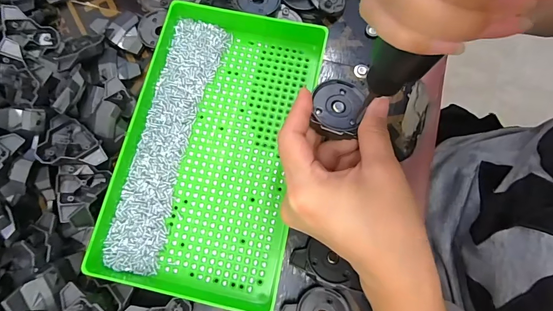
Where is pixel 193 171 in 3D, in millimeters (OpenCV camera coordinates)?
(-74, 14, 301)

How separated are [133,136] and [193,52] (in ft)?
0.312

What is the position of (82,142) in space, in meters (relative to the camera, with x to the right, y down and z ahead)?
(-0.173, -0.012, 0.300)

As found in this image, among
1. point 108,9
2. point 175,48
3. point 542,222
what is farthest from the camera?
point 108,9

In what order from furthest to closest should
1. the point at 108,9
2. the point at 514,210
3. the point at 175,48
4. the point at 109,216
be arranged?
1. the point at 108,9
2. the point at 175,48
3. the point at 109,216
4. the point at 514,210

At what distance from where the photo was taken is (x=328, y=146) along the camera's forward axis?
25.7 cm

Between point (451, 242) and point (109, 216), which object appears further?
point (451, 242)

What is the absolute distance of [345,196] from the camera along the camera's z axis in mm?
205

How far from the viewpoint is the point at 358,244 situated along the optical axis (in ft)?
0.685

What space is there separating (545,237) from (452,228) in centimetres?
11.3

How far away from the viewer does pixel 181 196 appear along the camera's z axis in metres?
0.297

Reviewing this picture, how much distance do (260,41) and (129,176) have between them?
0.175 metres

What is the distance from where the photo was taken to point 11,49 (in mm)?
299

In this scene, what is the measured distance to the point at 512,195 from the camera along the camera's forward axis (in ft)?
0.853

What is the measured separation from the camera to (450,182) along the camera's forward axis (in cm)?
37.9

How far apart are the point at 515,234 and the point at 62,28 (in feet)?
1.450

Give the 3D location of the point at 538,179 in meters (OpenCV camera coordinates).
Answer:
(0.181, 0.017, 0.243)

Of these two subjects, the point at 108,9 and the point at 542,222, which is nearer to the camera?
the point at 542,222

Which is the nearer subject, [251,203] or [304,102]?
[304,102]

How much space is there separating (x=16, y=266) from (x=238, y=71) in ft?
0.807

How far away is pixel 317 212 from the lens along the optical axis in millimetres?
206

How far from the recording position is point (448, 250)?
1.097 ft

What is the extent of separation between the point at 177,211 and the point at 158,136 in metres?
0.068
